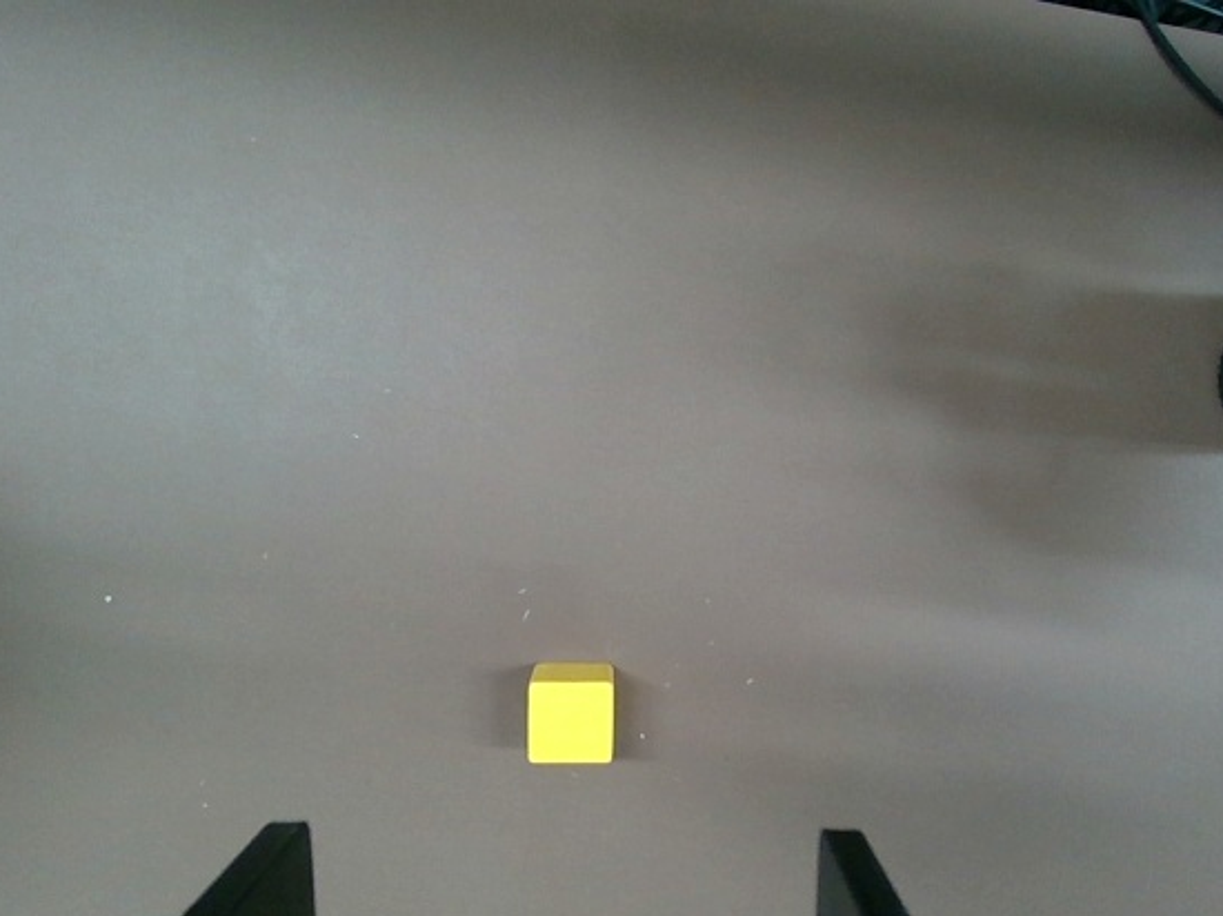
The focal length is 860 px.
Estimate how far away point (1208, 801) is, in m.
0.56
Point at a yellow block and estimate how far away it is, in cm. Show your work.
Position in the image: (568, 694)
Edges: (570, 663), (570, 763)
Size in pixels = 763 - 663 = 100 px
True size: about 6.0 cm
Depth = focal length * true size / size in pixels = 860 * 6.0 / 100 = 51.6 cm
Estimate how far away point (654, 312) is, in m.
0.53
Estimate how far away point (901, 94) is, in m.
0.52
